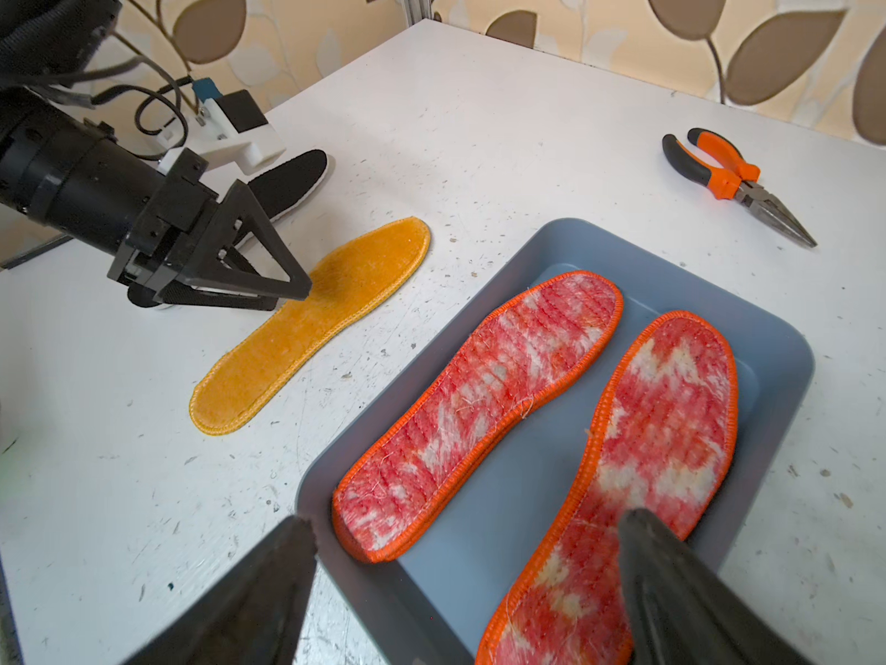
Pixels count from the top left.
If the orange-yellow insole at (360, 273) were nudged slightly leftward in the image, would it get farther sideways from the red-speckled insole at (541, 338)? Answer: Yes
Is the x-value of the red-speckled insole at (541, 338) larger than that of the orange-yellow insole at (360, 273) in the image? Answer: Yes
